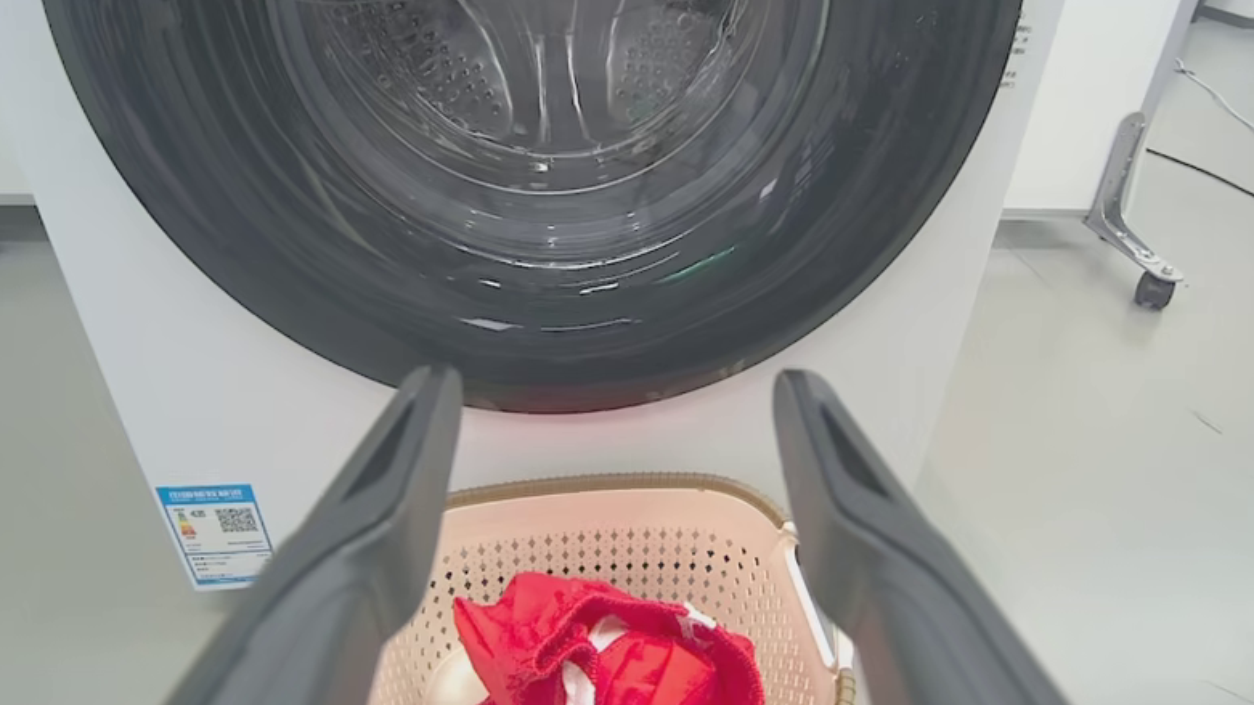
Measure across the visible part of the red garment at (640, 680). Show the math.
Real size ≈ 14.7 cm
Edge pixels: (489, 691), (757, 672)
Apparent size = √((757 − 489)² + (691 − 672)²) = 269 px
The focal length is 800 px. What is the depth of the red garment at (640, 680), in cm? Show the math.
Distance from the camera = focal length × real size / apparent size = 800 × 14.7 / 269 = 43.7 cm
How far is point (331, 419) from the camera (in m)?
0.52
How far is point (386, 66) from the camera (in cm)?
45.0
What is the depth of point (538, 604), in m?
0.46
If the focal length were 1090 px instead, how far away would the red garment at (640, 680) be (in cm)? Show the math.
Distance from the camera = focal length × real size / apparent size = 1090 × 14.7 / 269 = 59.6 cm
